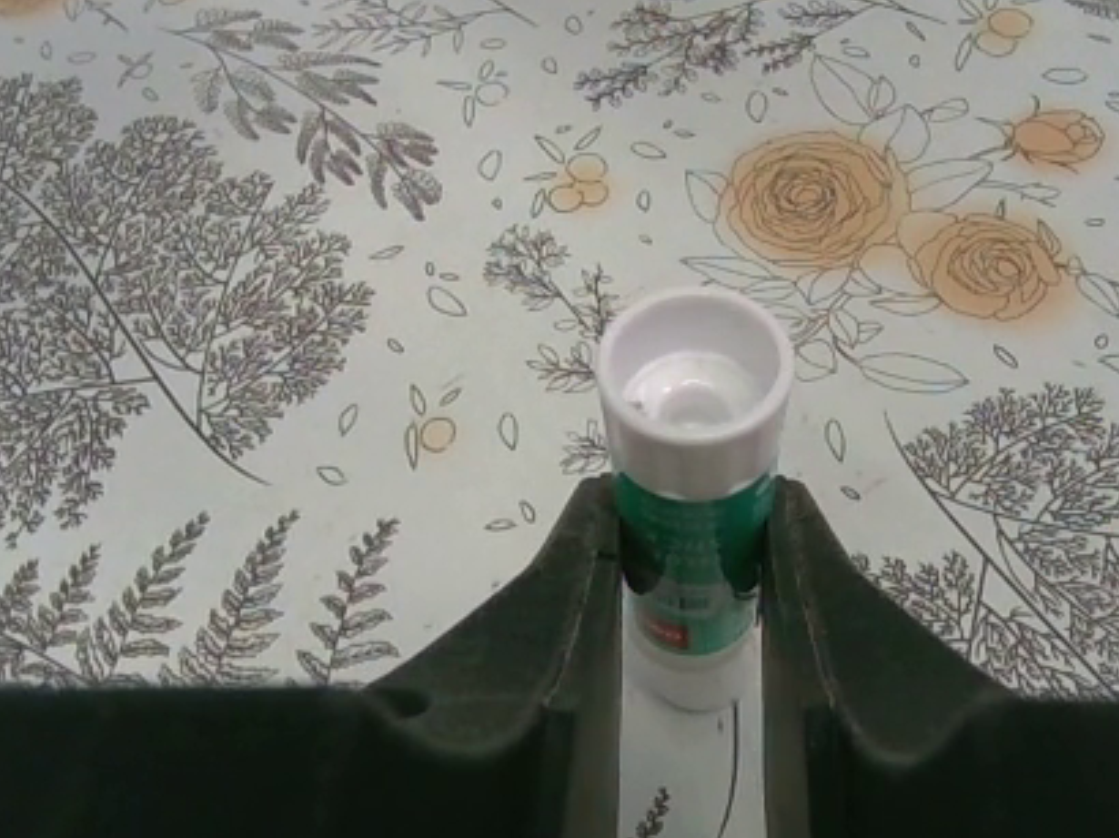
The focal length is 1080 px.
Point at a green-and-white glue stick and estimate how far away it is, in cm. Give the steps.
Pixel: (694, 372)
Edges: (614, 487), (769, 508)
Apparent size = √((769 − 614)² + (508 − 487)²) = 156 px
Real size ≈ 1.7 cm
Depth = focal length × real size / apparent size = 1080 × 1.7 / 156 = 11.8 cm
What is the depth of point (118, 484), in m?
0.209
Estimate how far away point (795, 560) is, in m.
0.112
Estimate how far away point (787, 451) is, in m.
0.199
